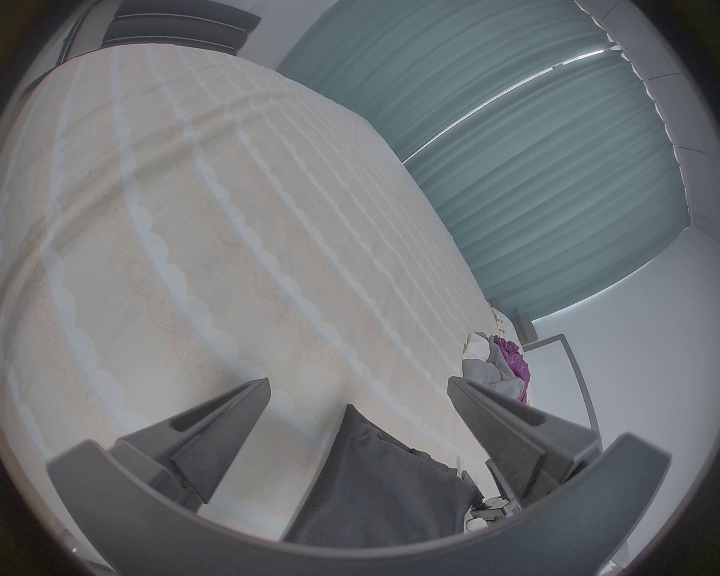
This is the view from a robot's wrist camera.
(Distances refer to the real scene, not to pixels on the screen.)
The distance separating point (x=275, y=341) and point (x=222, y=350) is roughly 4.0 cm.
The z-distance from the camera to point (x=222, y=350) is 11.1 cm.
From point (x=222, y=385) to point (x=339, y=169) it is 38.5 cm.
In this image, the depth of point (x=295, y=363) is roughly 14.6 cm.
As far as I can tell, point (x=275, y=341) is 14.2 cm from the camera.
When point (x=222, y=310) and point (x=222, y=385) are compared by distance to the camera, the closer is point (x=222, y=385).
